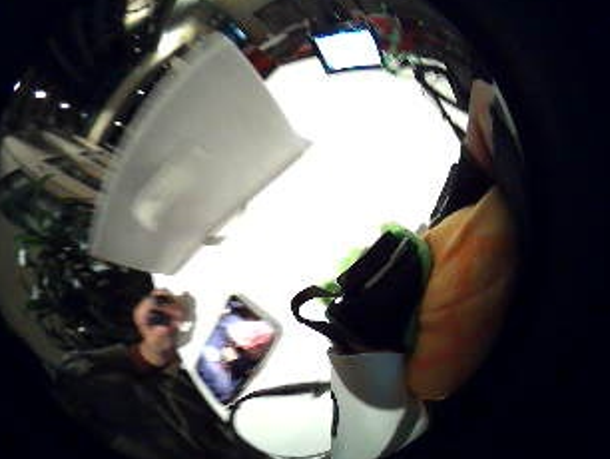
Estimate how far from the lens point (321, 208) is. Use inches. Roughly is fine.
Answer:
6 inches.
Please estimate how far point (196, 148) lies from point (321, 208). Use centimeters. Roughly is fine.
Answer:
Close to 14 centimeters.
